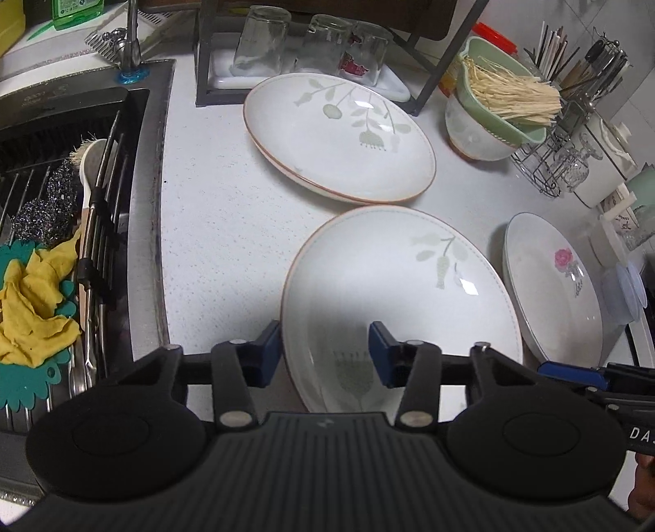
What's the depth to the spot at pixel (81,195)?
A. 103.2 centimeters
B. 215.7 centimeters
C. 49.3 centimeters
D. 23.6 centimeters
D.
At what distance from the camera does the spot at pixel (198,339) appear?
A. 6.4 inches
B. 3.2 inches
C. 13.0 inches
A.
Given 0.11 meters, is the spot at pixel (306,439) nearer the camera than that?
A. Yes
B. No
A.
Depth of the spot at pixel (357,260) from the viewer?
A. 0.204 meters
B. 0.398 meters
A.
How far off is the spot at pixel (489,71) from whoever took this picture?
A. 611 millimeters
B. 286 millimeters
B.
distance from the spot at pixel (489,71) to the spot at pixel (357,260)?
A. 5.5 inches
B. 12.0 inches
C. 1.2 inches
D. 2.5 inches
B.
